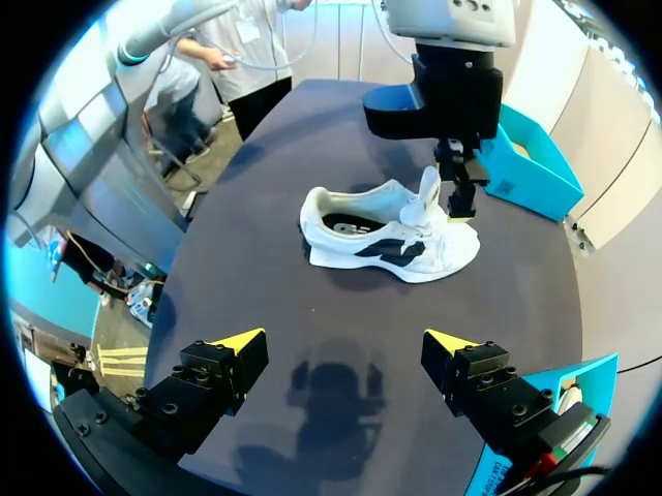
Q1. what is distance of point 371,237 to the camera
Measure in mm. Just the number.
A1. 270

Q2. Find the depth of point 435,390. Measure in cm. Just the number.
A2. 26.1

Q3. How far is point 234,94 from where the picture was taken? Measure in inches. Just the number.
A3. 26.1

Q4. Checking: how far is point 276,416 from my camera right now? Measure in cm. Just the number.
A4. 24.2

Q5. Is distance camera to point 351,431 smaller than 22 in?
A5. yes

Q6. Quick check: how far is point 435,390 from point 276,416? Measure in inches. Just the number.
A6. 9.5

